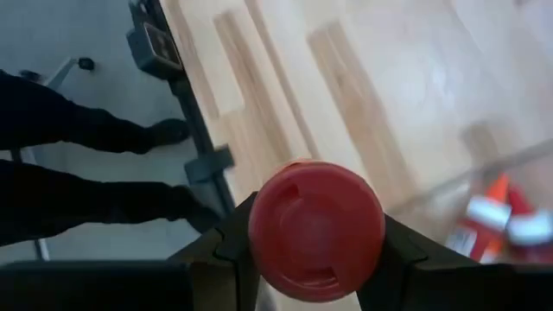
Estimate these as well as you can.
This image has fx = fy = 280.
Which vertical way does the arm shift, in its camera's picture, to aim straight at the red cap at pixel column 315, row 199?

up

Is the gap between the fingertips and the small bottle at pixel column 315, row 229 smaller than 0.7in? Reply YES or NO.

NO

